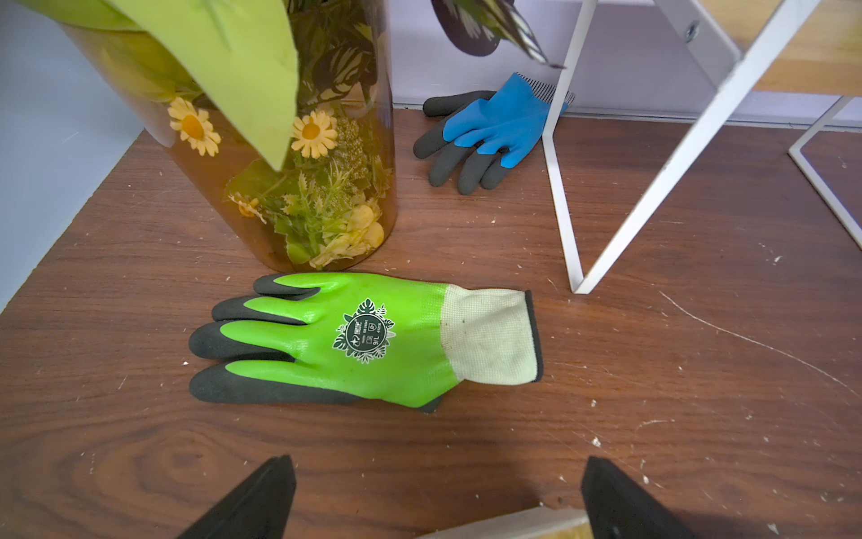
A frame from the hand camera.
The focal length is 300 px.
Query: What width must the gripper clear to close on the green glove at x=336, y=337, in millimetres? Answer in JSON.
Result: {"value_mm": 88}
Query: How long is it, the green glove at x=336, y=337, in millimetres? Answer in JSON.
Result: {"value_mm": 240}
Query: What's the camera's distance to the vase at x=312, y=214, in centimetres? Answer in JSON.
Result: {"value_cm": 20.6}
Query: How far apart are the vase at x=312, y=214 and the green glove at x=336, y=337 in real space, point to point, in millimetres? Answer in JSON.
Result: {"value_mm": 81}
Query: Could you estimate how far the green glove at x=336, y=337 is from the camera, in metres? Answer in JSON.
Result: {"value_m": 0.212}
